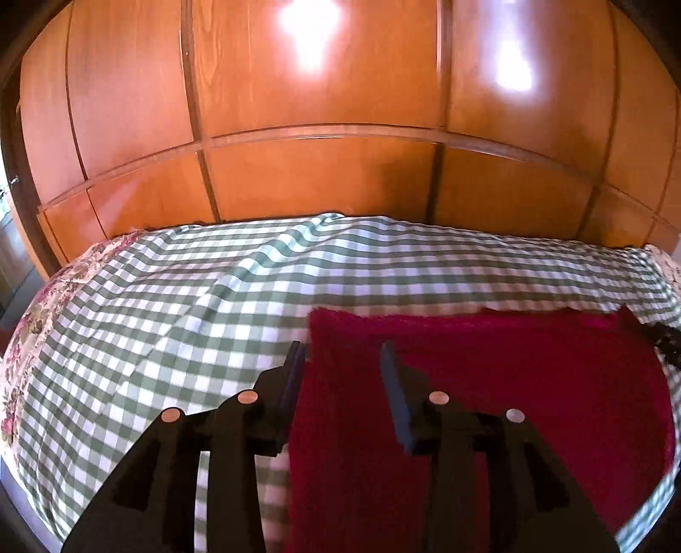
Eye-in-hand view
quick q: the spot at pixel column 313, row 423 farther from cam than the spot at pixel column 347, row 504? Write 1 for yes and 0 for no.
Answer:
1
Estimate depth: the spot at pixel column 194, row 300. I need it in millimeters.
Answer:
approximately 263 mm
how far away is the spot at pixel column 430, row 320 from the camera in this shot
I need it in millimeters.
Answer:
approximately 222 mm
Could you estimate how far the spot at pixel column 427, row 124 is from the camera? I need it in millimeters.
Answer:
approximately 322 mm
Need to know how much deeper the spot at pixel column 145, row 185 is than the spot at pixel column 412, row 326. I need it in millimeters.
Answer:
approximately 181 mm
